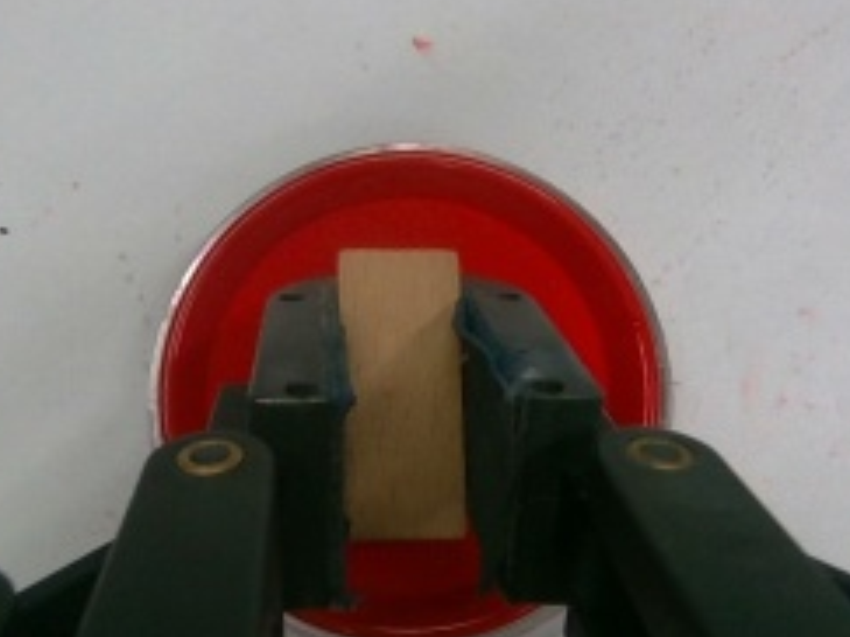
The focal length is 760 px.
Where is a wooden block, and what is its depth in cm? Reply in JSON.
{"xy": [397, 281], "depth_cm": 10.2}
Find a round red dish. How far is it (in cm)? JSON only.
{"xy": [393, 197], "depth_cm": 12.4}
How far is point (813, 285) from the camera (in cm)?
12.8
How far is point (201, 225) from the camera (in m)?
0.14
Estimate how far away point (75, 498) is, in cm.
13.3
